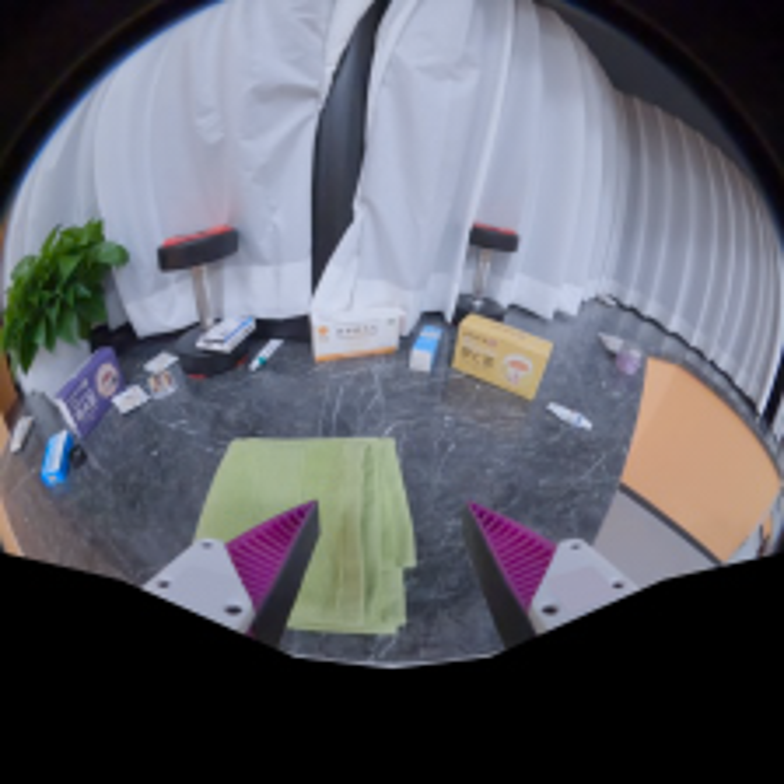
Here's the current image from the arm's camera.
**For a two-finger grasp, how wide is the yellowish box @ (509, 358), in millimeters? Number only.**
103

**So which is further, the small white box @ (365, 334) or the green towel @ (351, 582)?**
small white box

**dist the small white box @ (365, 334) to the green towel @ (351, 582), in millimeters? Number only.**
448

